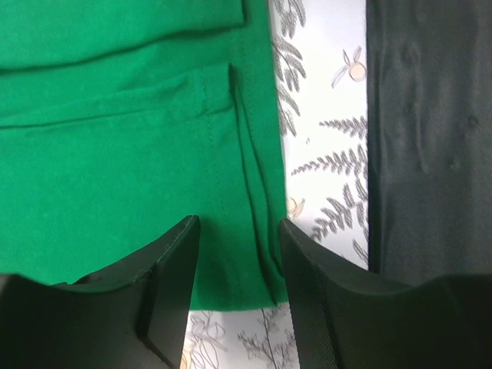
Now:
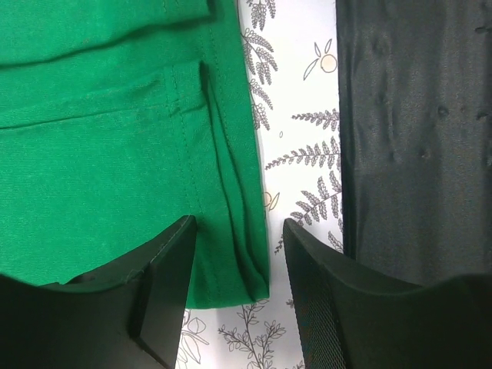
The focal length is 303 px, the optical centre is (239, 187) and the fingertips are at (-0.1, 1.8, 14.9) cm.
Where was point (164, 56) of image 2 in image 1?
[195, 58]
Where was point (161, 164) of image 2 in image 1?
[186, 164]
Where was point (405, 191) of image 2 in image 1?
[433, 201]
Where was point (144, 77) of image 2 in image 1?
[174, 78]
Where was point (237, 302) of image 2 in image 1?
[258, 306]
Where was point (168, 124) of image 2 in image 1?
[195, 125]
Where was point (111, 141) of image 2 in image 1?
[138, 141]
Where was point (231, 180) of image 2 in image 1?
[256, 182]
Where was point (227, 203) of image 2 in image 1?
[251, 206]
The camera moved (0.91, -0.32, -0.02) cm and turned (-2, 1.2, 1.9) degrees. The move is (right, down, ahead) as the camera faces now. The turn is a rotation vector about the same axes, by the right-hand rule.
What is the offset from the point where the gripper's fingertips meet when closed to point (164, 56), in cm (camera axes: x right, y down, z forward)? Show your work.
Same point in image 1: (195, 58)
Lens distortion: small
With the camera's turn undone = (195, 58) rotated by (2, -1.2, -1.9) degrees = (183, 47)
Disparity in x = 183 - 164 = 19 px
Pixels from centre = 183 - 239 = -56 px
Depth = (focal length * move right - pixels from centre * move ahead) / disparity = (303 * 0.91 - (-56) * (-0.02)) / 19 = (275.73 - 1.12) / 19 = 274.61 / 19 = 14.5 cm
Right of the camera = (x - centre x) * depth / focal length = (164 - 239) * 14.5 / 303 = -3.6 cm
Down from the camera = (y - centre y) * depth / focal length = (56 - 187) * 14.5 / 303 = -6.3 cm
From the fingertips = (right, down, depth) - fingertips = (-3.6, -6.3, 14.5) - (-0.1, 1.8, 14.9) = (-3.5, -8.1, -0.4) cm
Is that point where the fingertips would close? no
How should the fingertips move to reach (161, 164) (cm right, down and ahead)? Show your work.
Same point in image 1: (186, 164)
Lens distortion: small
With the camera's turn undone = (186, 164) rotated by (2, -1.2, -1.9) degrees = (178, 155)
Disparity in x = 178 - 161 = 17 px
Pixels from centre = 178 - 239 = -61 px
Depth = (focal length * move right - pixels from centre * move ahead) / disparity = (303 * 0.91 - (-61) * (-0.02)) / 17 = (275.73 - 1.22) / 17 = 274.51 / 17 = 16.1 cm
Right of the camera = (x - centre x) * depth / focal length = (161 - 239) * 16.1 / 303 = -4.1 cm
Down from the camera = (y - centre y) * depth / focal length = (164 - 187) * 16.1 / 303 = -1.2 cm
From the fingertips = (right, down, depth) - fingertips = (-4.1, -1.2, 16.1) - (-0.1, 1.8, 14.9) = (-4.0, -3.0, 1.2) cm
Is that point where the fingertips would close? no
